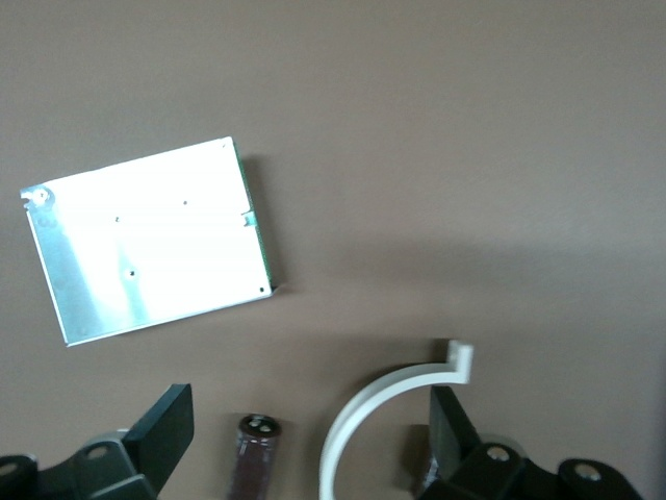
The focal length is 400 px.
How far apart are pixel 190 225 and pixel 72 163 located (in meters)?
0.11

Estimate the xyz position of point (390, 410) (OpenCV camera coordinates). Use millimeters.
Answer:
(39, 113, 291)

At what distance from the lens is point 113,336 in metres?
0.28

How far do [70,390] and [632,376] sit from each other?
0.41 metres

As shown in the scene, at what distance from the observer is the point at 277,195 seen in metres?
0.28

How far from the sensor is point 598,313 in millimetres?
292

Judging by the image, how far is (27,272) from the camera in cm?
27.7

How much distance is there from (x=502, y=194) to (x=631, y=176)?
0.314 ft

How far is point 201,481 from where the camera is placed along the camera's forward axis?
28.9cm

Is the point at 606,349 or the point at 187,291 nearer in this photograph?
the point at 187,291

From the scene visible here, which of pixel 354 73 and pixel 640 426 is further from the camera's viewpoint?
pixel 640 426

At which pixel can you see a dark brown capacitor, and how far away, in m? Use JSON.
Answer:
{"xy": [253, 460], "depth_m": 0.268}

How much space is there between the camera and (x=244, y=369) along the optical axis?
0.938 ft

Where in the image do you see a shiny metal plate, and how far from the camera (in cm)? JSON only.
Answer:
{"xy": [151, 238], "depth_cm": 24.0}

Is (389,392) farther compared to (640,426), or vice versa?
(640,426)

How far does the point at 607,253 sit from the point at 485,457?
25.1 cm

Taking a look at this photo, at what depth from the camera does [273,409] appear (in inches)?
11.34

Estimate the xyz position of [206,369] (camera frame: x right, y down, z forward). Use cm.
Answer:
(-9.2, 8.1, 28.5)

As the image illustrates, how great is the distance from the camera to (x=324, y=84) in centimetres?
27.7
